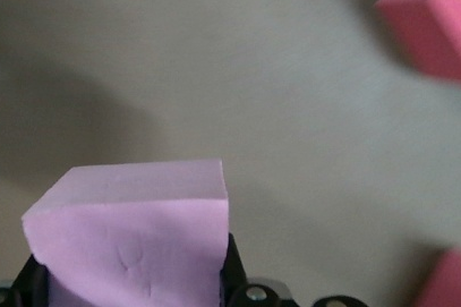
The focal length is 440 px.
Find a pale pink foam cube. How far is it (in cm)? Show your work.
Pixel: (130, 237)
Edge pixels: (50, 268), (223, 259)
Span in pixels = sqrt((223 - 50)^2 + (268 - 259)^2) = 173 px
Real span ≈ 5.1 cm
Depth = focal length * real span / span in pixels = 440 * 5.1 / 173 = 13.0 cm
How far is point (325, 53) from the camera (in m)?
0.272
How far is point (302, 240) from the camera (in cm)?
28.9
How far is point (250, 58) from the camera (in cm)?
27.3
